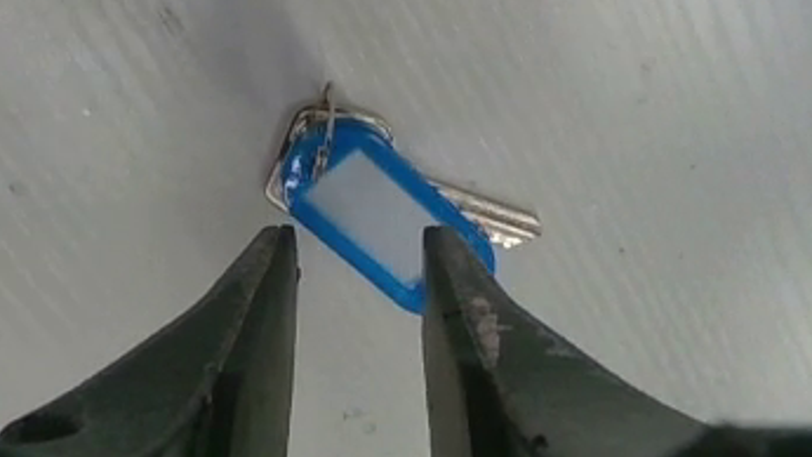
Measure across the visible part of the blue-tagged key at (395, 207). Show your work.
Physical size ≈ 2.2 cm
Opposite edges: (357, 269), (418, 172)
Apparent size = sqrt((418 - 357)^2 + (269 - 172)^2) = 115 px
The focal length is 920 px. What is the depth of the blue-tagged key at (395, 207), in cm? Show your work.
Depth = focal length * physical size / apparent size = 920 * 2.2 / 115 = 17.6 cm
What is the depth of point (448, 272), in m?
0.120
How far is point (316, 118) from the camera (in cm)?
16.3
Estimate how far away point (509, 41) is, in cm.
16.1
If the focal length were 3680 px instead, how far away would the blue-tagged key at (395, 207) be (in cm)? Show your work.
Depth = focal length * physical size / apparent size = 3680 * 2.2 / 115 = 70.4 cm
